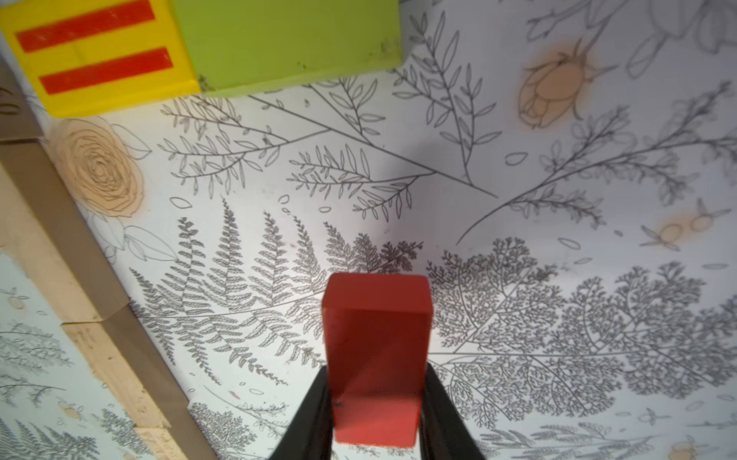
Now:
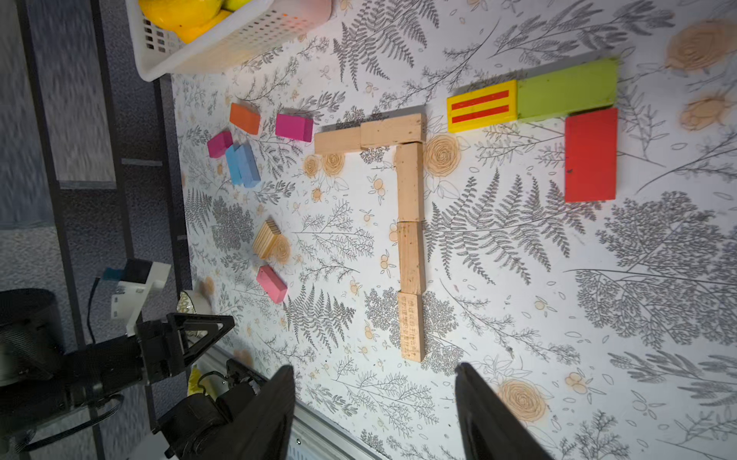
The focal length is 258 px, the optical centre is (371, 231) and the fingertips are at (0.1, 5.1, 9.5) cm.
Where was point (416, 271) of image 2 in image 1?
[146, 398]
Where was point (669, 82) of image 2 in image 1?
[500, 10]
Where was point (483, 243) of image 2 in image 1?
[249, 331]
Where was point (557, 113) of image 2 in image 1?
[296, 78]
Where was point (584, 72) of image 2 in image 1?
out of view
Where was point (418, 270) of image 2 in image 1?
[148, 394]
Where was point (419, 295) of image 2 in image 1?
[172, 425]
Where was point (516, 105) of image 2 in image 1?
[185, 52]
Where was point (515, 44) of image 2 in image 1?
out of view
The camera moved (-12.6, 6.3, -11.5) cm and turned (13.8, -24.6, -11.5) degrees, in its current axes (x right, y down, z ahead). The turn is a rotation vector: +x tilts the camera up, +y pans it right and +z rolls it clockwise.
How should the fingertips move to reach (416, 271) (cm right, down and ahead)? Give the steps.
Match in image 1: (146, 398)
Lens distortion: small
Corrected for the turn = (146, 398) rotated by (-13.8, 24.6, 11.5) degrees = (247, 404)
Disparity in x = 247 − 416 = -169 px
Pixels from centre = 247 − 371 = -124 px
Depth = (focal length × move right − pixels from centre × move ahead) ÷ disparity = (258 × (-12.6) − (-124) × (-11.5)) ÷ (-169) = (-3250.8 − 1426) ÷ (-169) = -4676.8 ÷ (-169) = 27.7 cm
Right of the camera ≈ 4.8 cm
Down from the camera ≈ 4.0 cm
Offset = (right, down, depth) − fingertips = (4.8, 4.0, 27.7) − (0.1, 5.1, 9.5) = (4.7, -1.1, 18.2) cm
Between the fingers? no
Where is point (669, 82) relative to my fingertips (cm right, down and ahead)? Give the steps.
Match in image 1: (500, 10)
Lens distortion: small
Corrected for the turn = (500, 10) rotated by (-13.8, 24.6, 11.5) degrees = (695, 83)
Disparity in x = 695 − 669 = 26 px
Pixels from centre = 695 − 371 = 324 px
Depth = (focal length × move right − pixels from centre × move ahead) ÷ disparity = (258 × (-12.6) − 324 × (-11.5)) ÷ 26 = (-3250.8 − (-3726)) ÷ 26 = 475.2 ÷ 26 = 18.3 cm
Right of the camera ≈ 21.2 cm
Down from the camera ≈ -9.9 cm
Offset = (right, down, depth) − fingertips = (21.2, -9.9, 18.3) − (0.1, 5.1, 9.5) = (21.1, -15.0, 8.8) cm
Between the fingers? no
